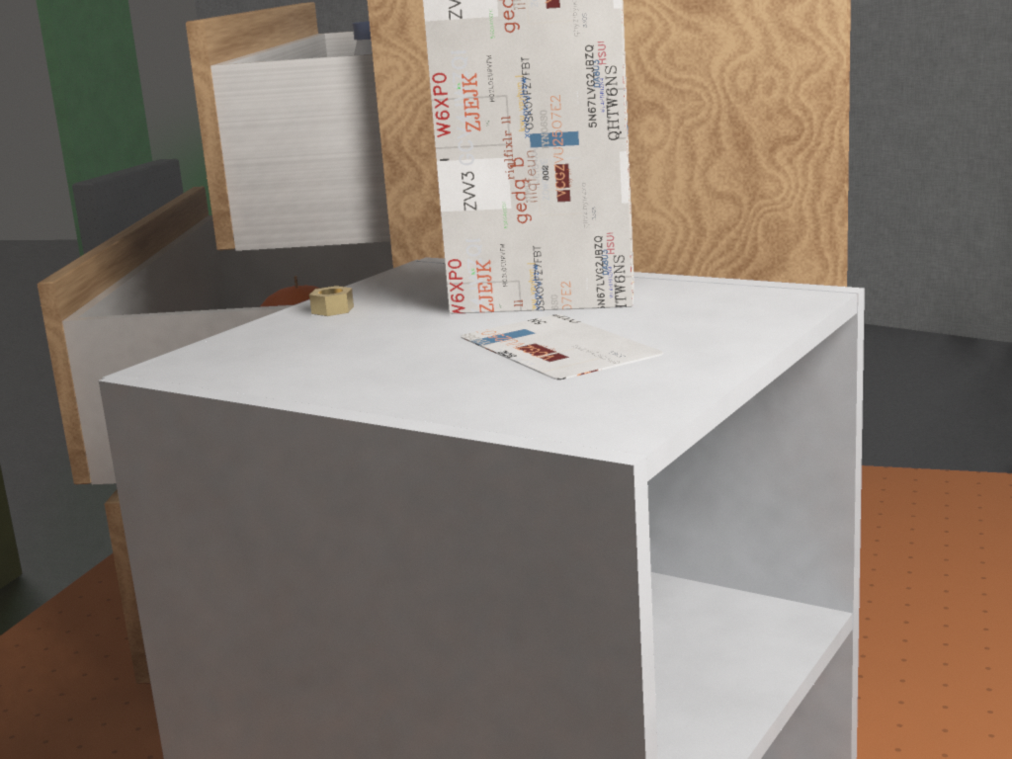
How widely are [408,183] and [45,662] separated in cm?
51.7

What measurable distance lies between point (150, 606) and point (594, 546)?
24.7cm

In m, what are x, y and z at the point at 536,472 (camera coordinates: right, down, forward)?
(0.010, 0.033, 0.449)

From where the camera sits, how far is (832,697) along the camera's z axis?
68.9 cm

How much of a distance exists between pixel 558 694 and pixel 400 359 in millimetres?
167

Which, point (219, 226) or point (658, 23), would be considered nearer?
point (658, 23)

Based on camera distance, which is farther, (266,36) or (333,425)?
(266,36)

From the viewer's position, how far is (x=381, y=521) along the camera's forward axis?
49.6 cm

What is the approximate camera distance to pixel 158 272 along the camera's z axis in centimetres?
108.1

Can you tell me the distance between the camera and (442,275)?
2.344 feet

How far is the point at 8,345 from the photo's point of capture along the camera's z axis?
4.75m

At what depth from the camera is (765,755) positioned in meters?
0.72

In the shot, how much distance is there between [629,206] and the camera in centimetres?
60.9

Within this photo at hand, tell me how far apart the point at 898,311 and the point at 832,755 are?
365.4cm

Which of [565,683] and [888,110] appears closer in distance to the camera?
[565,683]

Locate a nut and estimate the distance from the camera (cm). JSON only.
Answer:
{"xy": [331, 300], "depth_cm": 64.3}

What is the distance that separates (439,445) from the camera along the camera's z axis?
0.47 metres

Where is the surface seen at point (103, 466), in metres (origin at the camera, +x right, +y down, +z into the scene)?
(-0.289, 0.063, 0.926)
